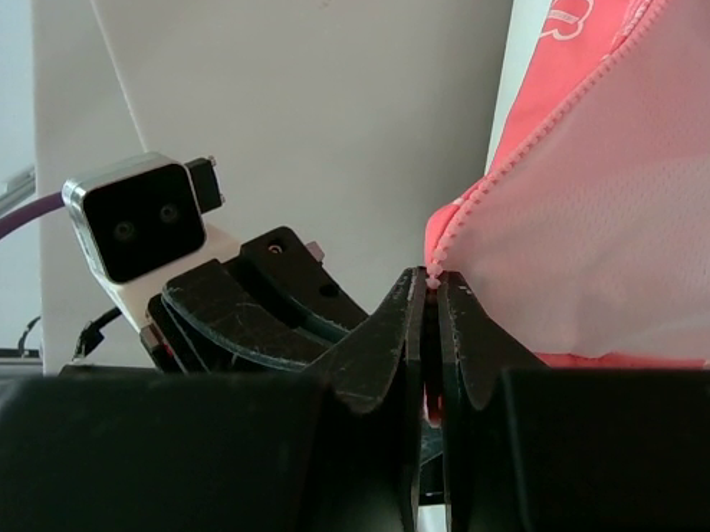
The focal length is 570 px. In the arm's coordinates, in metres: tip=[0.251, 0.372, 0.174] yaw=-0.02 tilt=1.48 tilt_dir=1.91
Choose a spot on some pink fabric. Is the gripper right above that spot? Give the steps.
Pink fabric: at (684, 202)
Where the gripper would land: (608, 291)
Offset right in the picture ≈ 0.011 m
Offset up in the picture ≈ 0.025 m
Picture right, in the arm's axes = (cos(yaw), sin(yaw)) = (cos(-0.02), sin(-0.02)) = (1.000, -0.020)
Picture up, in the arm's axes = (-sin(yaw), cos(yaw)) = (0.020, 1.000)
Move = offset right · picture right + offset up · picture up = 0.011 · (1.000, -0.020) + 0.025 · (0.020, 1.000) = (0.011, 0.025) m
Goal = tip + move = (0.251, 0.372) + (0.011, 0.025) = (0.262, 0.397) m
Distance to move = √(0.011² + 0.025²) = 0.027 m
Lined up (within 0.02 m)? 0.027 ≥ 0.02, so no
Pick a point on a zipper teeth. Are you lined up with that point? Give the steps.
Zipper teeth: at (434, 266)
Where the gripper would land: (608, 291)
Offset right in the picture ≈ 0.011 m (measured in the arm's xy plane; from this camera angle, the point appears left of the landing spot)
Offset up in the picture ≈ 0.001 m
Picture right, in the arm's axes = (cos(yaw), sin(yaw)) = (cos(-0.02), sin(-0.02)) = (1.000, -0.020)
Picture up, in the arm's axes = (-sin(yaw), cos(yaw)) = (0.020, 1.000)
Move = offset right · picture right + offset up · picture up = 0.011 · (1.000, -0.020) + 0.001 · (0.020, 1.000) = (0.011, 0.001) m
Goal = tip + move = (0.251, 0.372) + (0.011, 0.001) = (0.262, 0.373) m
Distance to move = √(0.011² + 0.001²) = 0.011 m
Lined up (within 0.02 m)? 0.011 < 0.02, so yes
